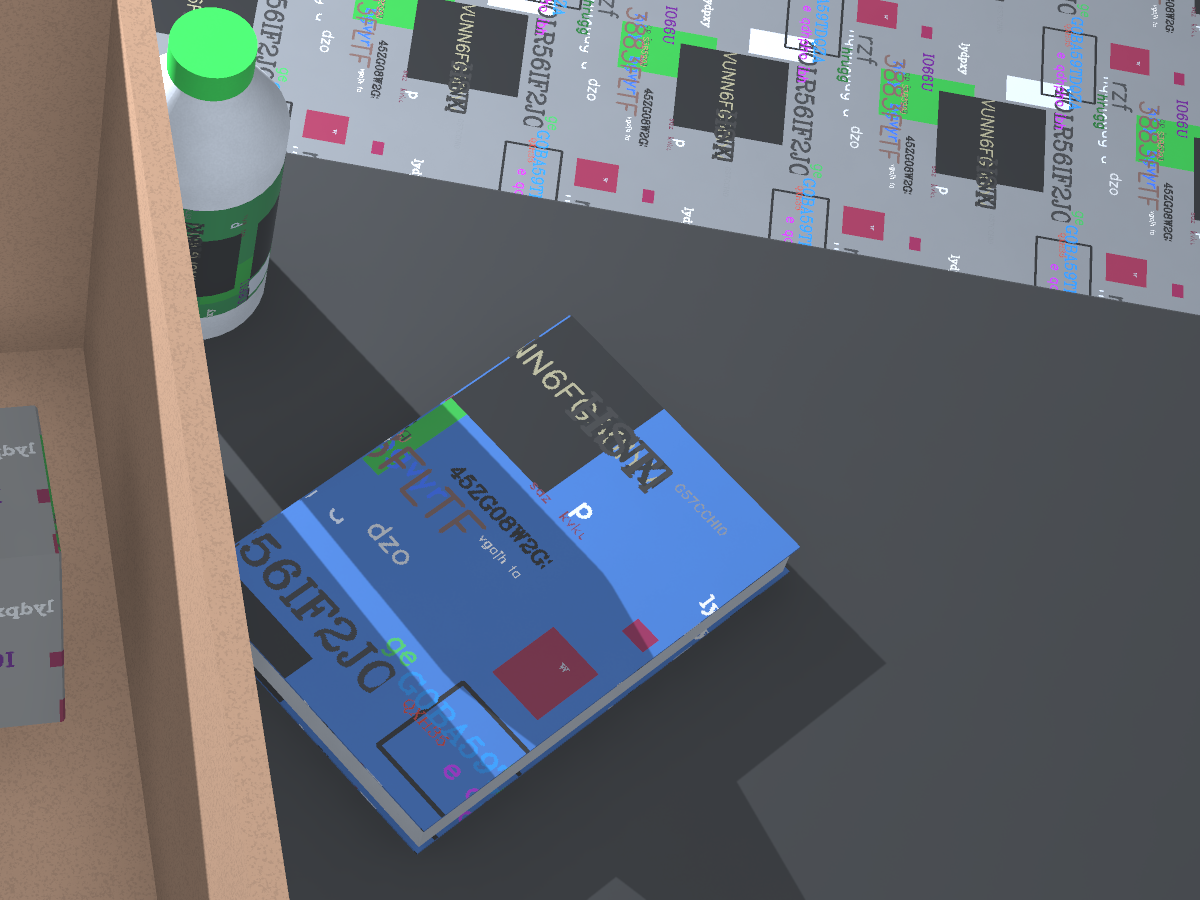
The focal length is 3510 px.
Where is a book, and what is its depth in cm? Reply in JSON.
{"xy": [497, 579], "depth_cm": 123.7}
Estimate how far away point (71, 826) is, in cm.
117.8
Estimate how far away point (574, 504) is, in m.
1.258
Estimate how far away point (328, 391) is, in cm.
128.8
